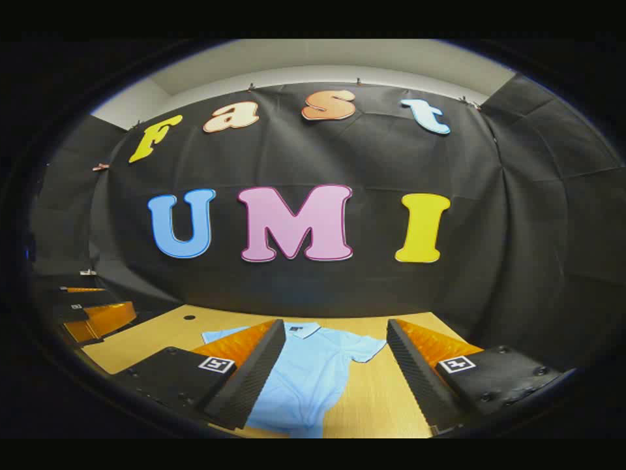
3D dist the spot at 235,288 to the spot at 304,284: 0.267 meters.
viewer distance to the spot at 361,393: 0.259 meters.
camera-to-spot at 260,309 distance: 0.682 meters.
the spot at 235,288 vs the spot at 327,142 closest: The spot at 327,142.
the spot at 259,335 → the spot at 361,393 length: 0.347 meters.
